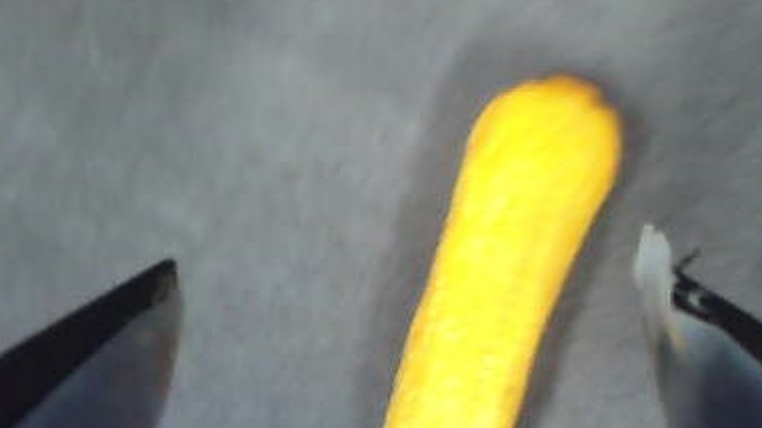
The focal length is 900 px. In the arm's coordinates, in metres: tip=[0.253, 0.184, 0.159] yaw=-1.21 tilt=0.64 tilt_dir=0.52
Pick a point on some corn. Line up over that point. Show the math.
Corn: at (545, 149)
Spot straight below the gripper: (469, 319)
Error right in the image ≈ 0.022 m
Error up in the image ≈ 0.048 m
Image right, in the arm's axes = (cos(yaw), sin(yaw)) = (cos(-1.21), sin(-1.21)) = (0.353, -0.936)
Image up, in the arm's axes = (-sin(yaw), cos(yaw)) = (0.936, 0.353)
Move = error right × image right + error up × image up = 0.022 × (0.353, -0.936) + 0.048 × (0.936, 0.353) = (0.053, -0.004) m
New position = tip + move = (0.253, 0.184) + (0.053, -0.004) = (0.306, 0.180) m
Distance to move = √(0.053² + (-0.004)²) = 0.053 m
Lined up already (within 0.02 m)? 0.053 ≥ 0.02, so no
